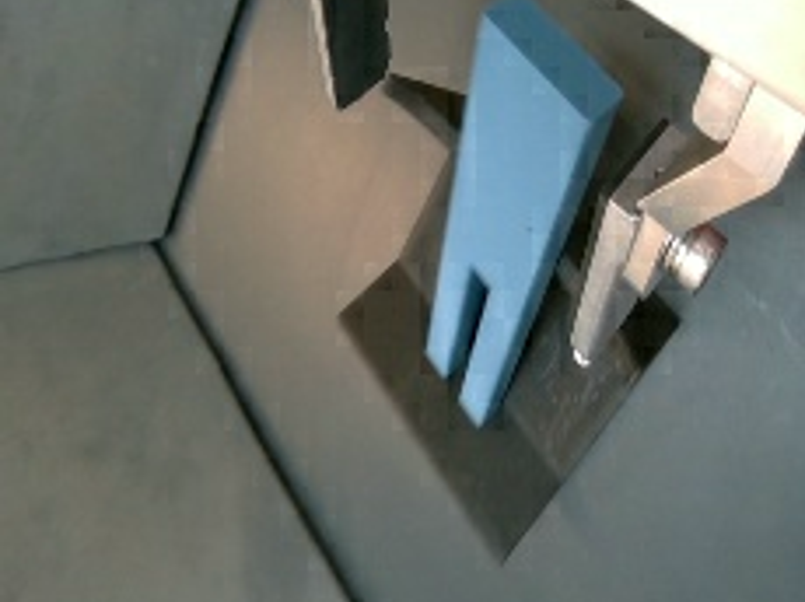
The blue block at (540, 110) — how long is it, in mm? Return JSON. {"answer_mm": 135}
